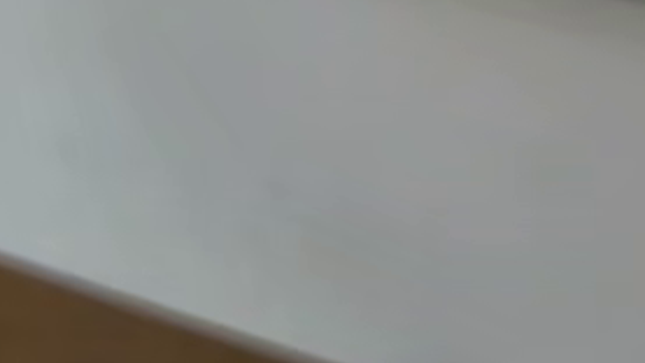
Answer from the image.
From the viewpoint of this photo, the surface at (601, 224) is 56.1 cm away.
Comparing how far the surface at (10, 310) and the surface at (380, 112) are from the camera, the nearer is the surface at (380, 112).
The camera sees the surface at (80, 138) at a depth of 67.3 cm.
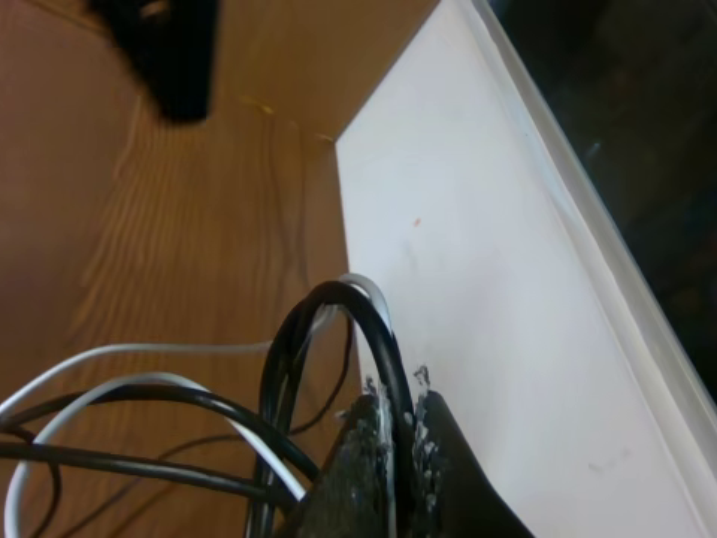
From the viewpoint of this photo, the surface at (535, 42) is 65.9 cm away.
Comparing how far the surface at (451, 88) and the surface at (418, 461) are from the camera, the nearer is the surface at (418, 461).
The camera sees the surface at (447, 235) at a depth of 60.3 cm.
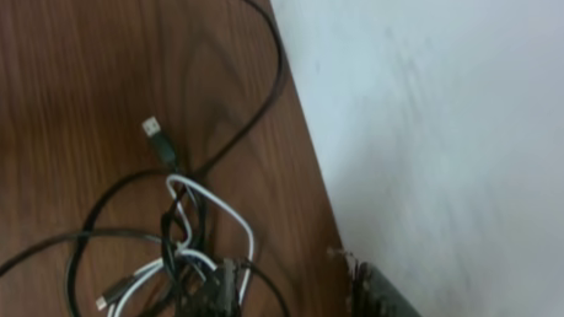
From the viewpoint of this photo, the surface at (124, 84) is 35.9 cm away.
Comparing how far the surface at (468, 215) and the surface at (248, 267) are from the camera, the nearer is the surface at (468, 215).
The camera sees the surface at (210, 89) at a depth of 40.2 cm.
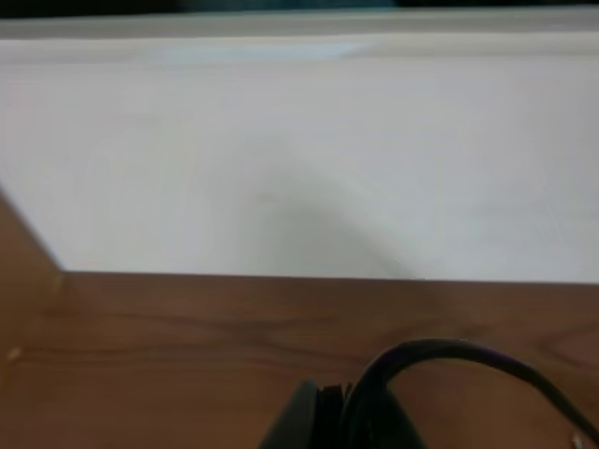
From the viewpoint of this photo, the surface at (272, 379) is 63.2 cm away.
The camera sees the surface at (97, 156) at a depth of 61.4 cm.
